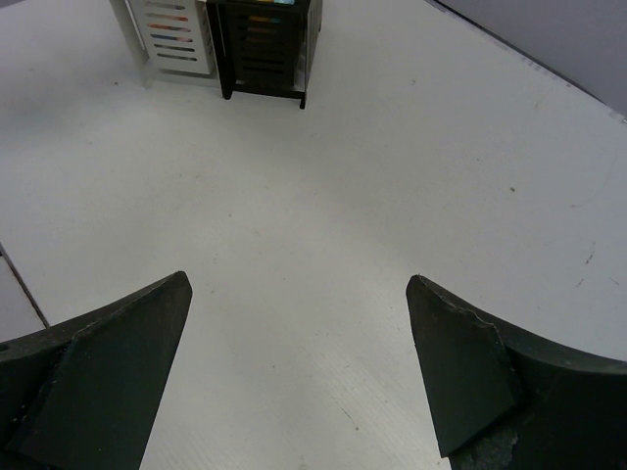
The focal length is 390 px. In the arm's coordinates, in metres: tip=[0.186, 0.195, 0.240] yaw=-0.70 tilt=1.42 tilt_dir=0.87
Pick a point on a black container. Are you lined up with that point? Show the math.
Black container: pixel (265, 39)
Where the gripper would land, going straight down: (295, 385)
Error right in the image: about -0.048 m
Error up in the image: about 0.356 m
Image right, in the arm's axes = (cos(yaw), sin(yaw)) = (cos(-0.70), sin(-0.70)) = (0.765, -0.644)
Image up, in the arm's axes = (-sin(yaw), cos(yaw)) = (0.644, 0.765)
Move = error right * image right + error up * image up = -0.048 * (0.765, -0.644) + 0.356 * (0.644, 0.765) = (0.193, 0.303) m
New position = tip + move = (0.186, 0.195) + (0.193, 0.303) = (0.379, 0.498) m
Distance to move = sqrt(0.193^2 + 0.303^2) = 0.359 m
Lined up (within 0.02 m)? 0.359 >= 0.02, so no
